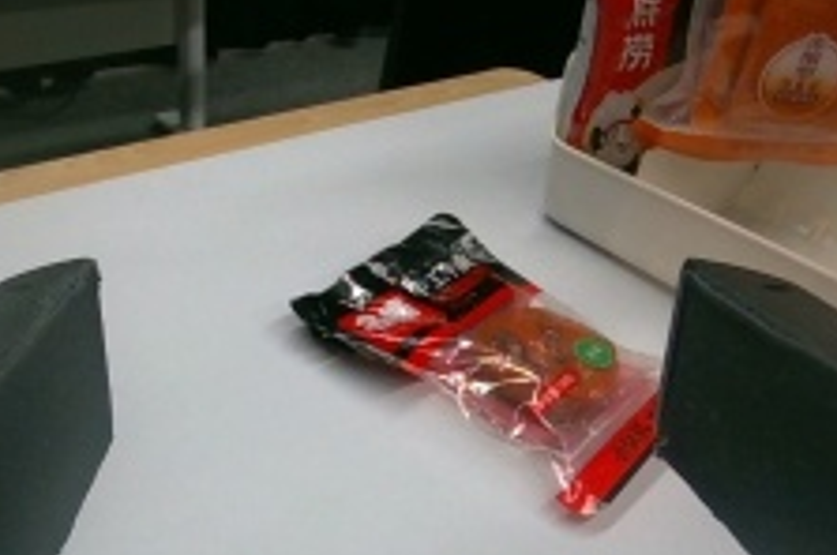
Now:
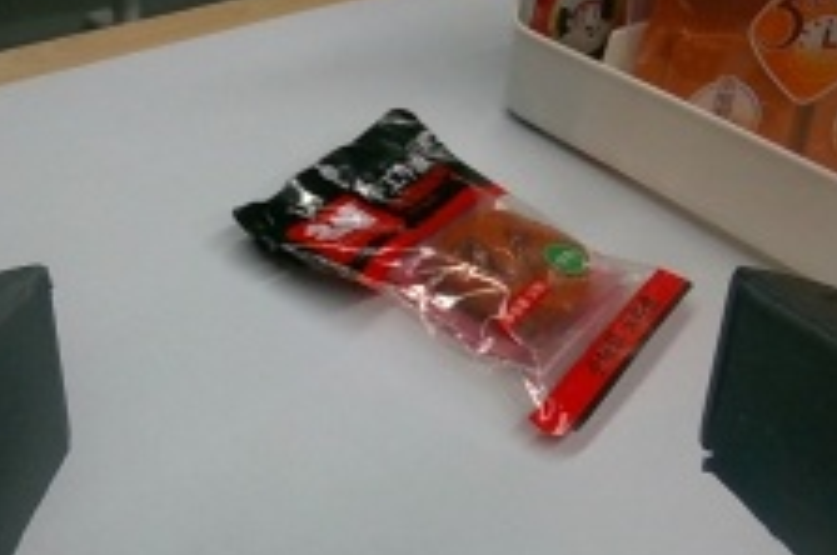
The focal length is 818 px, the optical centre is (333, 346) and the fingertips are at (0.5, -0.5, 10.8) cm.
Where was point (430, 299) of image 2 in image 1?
[468, 386]
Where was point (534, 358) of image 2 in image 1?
[563, 443]
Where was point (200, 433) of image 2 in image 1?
[252, 498]
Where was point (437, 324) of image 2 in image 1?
[473, 409]
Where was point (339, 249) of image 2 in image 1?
[386, 338]
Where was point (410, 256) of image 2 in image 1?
[450, 347]
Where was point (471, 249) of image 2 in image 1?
[506, 342]
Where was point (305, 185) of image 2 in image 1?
[356, 280]
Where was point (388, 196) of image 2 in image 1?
[432, 292]
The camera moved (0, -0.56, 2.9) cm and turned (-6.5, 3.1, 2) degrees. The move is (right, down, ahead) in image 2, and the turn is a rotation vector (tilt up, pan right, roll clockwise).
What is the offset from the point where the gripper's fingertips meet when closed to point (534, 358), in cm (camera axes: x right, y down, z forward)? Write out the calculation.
In image 1: (563, 443)
Lens distortion: small
Corrected for the turn = (563, 443) rotated by (6.5, -3.1, -2) degrees = (516, 342)
Shift in x = 516 - 534 = -18 px
Pixels from centre = 516 - 333 = 183 px
Depth = (focal length * move right - pixels from centre * move ahead) / shift = (818 * 0 - 183 * 2.9) / (-18) = (0 - 530.7) / (-18) = -530.7 / (-18) = 29.5 cm
Right of the camera = (x - centre x) * depth / focal length = (534 - 333) * 29.5 / 818 = 7.2 cm
Down from the camera = (y - centre y) * depth / focal length = (358 - 346) * 29.5 / 818 = 0.4 cm
From the fingertips = (right, down, depth) - fingertips = (7.2, 0.4, 29.5) - (0.5, -0.5, 10.8) = (6.7, 0.9, 18.7) cm
Between the fingers? no
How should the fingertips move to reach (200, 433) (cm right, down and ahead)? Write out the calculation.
In image 1: (252, 498)
Lens distortion: small
Corrected for the turn = (252, 498) rotated by (6.5, -3.1, -2) degrees = (212, 408)
Shift in y = 408 - 433 = -25 px
Pixels from centre = 408 - 346 = 62 px
Depth = (focal length * move down - pixels from centre * move ahead) / shift = (818 * (-0.56) - 62 * 2.9) / (-25) = (-458.08 - 179.8) / (-25) = -637.88 / (-25) = 25.5 cm
Right of the camera = (x - centre x) * depth / focal length = (200 - 333) * 25.5 / 818 = -4.1 cm
Down from the camera = (y - centre y) * depth / focal length = (433 - 346) * 25.5 / 818 = 2.7 cm
From the fingertips = (right, down, depth) - fingertips = (-4.1, 2.7, 25.5) - (0.5, -0.5, 10.8) = (-4.6, 3.2, 14.7) cm
Between the fingers? no
